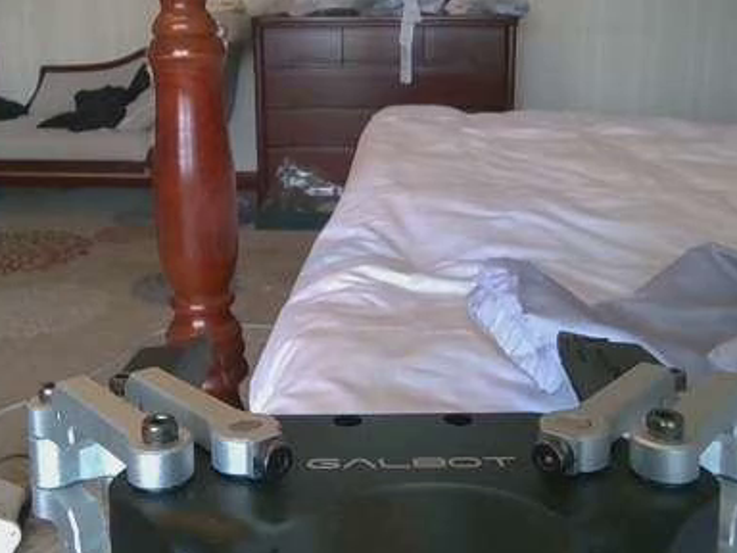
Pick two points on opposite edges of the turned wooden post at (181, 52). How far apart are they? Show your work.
Actual size ~ 8.0 cm
Opposite edges: (151, 55), (224, 50)
Size in the image = sqrt((224 - 151)**2 + (55 - 50)**2) = 73 px
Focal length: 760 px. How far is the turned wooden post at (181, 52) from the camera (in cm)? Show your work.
Depth = focal length * actual size / size in the image = 760 * 8.0 / 73 = 83.3 cm
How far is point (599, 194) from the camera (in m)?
0.999
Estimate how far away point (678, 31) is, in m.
3.721
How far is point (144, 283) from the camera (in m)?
2.562
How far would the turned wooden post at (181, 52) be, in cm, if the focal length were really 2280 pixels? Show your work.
Depth = focal length * actual size / size in the image = 2280 * 8.0 / 73 = 249.9 cm
